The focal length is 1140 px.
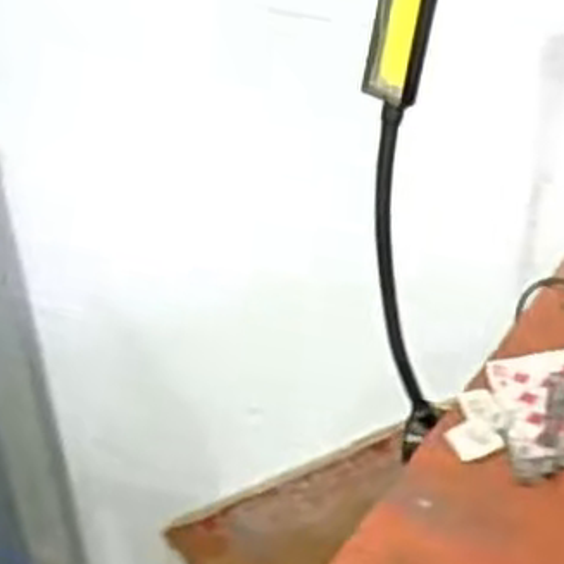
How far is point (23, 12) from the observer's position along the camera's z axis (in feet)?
3.22

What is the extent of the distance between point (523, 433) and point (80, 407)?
64.3 cm

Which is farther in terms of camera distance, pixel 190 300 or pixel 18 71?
pixel 190 300

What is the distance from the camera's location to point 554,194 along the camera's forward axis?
68.5 centimetres

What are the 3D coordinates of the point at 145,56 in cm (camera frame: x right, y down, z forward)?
(-12.2, -20.3, 102.8)

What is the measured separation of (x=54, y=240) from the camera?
1.04m

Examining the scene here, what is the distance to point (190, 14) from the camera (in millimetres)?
1024

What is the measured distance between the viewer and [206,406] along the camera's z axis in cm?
114.2

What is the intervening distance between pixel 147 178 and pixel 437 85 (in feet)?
1.38

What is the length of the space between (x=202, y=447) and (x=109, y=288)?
0.19 m

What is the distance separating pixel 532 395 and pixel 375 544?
125 mm

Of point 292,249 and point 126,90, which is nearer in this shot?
point 126,90

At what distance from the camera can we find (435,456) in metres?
0.53

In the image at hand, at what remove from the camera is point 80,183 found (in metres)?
1.04

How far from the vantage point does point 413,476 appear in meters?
0.52

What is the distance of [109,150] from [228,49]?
14.1 cm

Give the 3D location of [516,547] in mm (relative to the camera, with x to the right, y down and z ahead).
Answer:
(97, 109, 477)

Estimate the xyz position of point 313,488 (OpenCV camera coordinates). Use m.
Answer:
(0.025, 0.158, 0.898)

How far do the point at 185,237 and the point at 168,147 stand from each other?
9.0 cm

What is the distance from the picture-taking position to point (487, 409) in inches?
21.65
